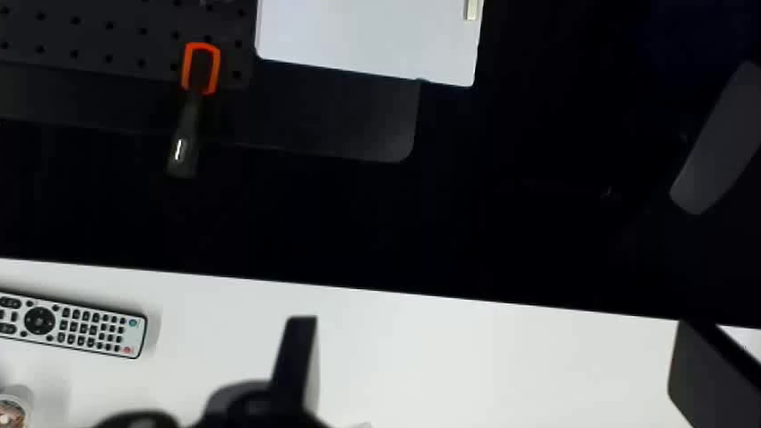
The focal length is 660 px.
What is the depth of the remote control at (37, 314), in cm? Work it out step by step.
Physical size ≈ 4.7 cm
Edge pixels: (33, 342), (41, 297)
Size in the image = √((41 - 33)² + (342 - 297)²) = 46 px
Distance from the camera = focal length · physical size / size in the image = 660 · 4.7 / 46 = 67.4 cm
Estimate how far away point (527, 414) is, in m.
0.853
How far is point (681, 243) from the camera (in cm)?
127.3
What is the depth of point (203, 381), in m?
0.745
